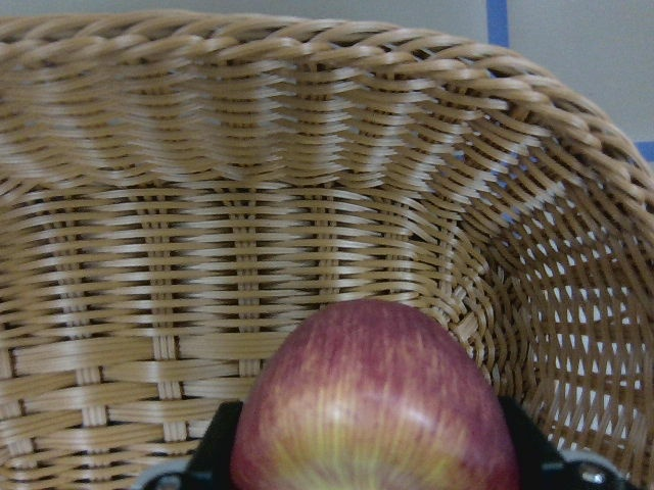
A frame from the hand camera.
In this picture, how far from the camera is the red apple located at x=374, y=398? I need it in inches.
4

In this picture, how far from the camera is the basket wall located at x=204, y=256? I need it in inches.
8

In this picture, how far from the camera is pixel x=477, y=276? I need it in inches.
8

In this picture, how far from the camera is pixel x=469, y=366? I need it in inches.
5

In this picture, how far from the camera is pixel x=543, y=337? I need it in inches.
8

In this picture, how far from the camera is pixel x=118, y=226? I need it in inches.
7

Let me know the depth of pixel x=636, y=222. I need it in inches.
6

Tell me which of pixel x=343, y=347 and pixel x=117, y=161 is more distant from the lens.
pixel x=117, y=161

